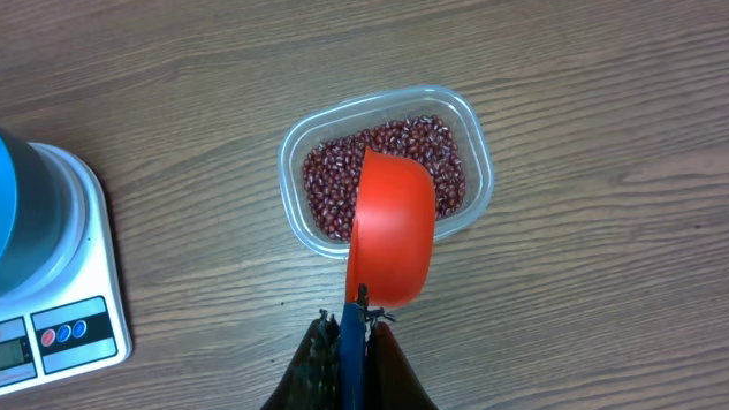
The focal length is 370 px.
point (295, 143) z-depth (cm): 29.2
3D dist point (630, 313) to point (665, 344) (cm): 3.7
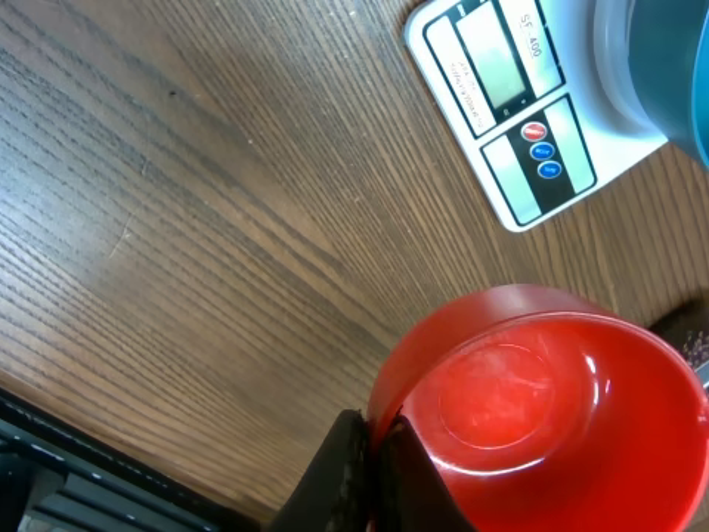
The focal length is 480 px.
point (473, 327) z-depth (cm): 8.7
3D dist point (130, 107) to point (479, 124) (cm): 17.5
